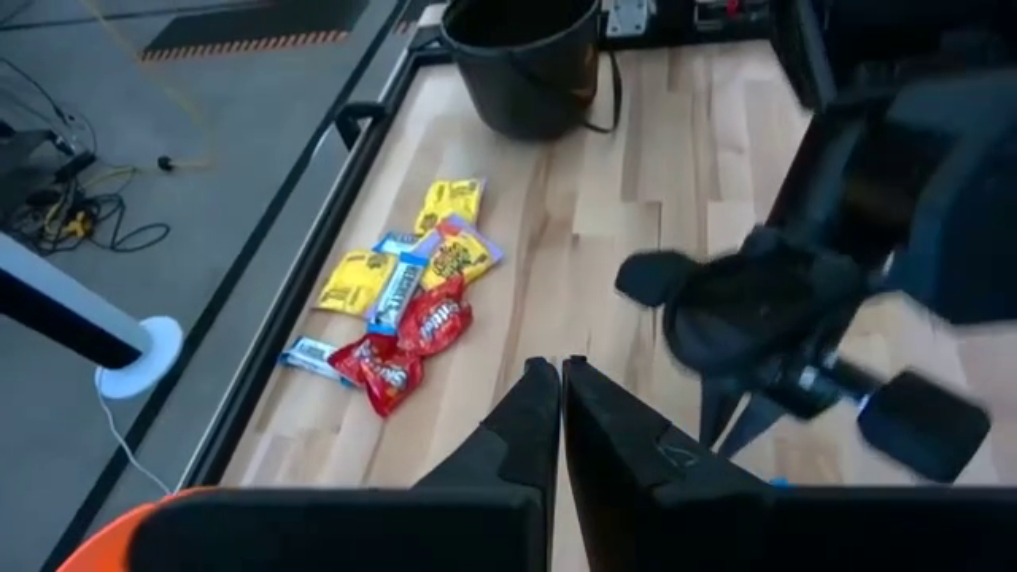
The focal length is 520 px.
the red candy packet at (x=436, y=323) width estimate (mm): 72
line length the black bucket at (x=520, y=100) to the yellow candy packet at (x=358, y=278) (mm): 255
